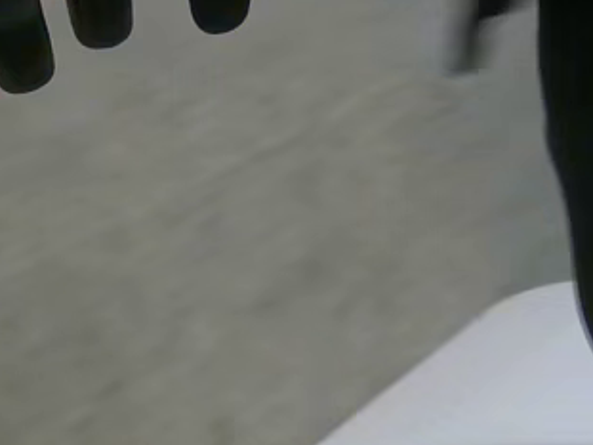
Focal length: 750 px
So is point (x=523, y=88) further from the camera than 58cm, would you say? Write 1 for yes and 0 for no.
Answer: 1
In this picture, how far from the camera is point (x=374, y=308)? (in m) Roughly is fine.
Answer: 0.88
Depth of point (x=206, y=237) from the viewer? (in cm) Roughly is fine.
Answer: 78
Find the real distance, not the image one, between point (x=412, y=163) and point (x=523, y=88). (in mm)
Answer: 250
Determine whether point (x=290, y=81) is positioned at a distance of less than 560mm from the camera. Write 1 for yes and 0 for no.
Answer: 0
